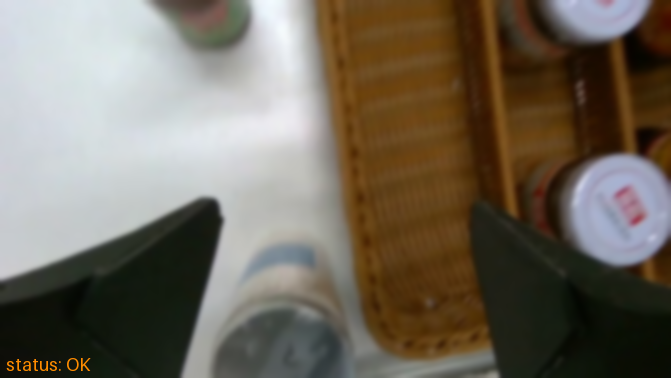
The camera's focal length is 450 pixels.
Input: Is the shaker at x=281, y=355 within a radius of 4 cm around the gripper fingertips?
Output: no
